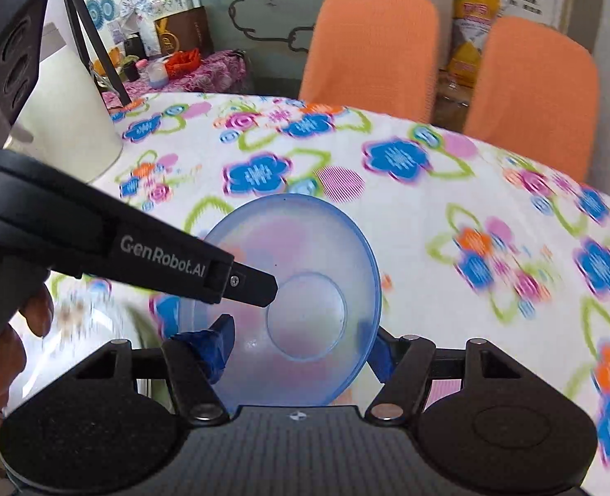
farther object (the point at <283, 40> | the point at <201, 380>)	point at <283, 40>
the point at <302, 72> z distance from camera (cm)	138
the point at <158, 31> distance to camera (cm)	119
depth of the point at <260, 189> (cm)	33
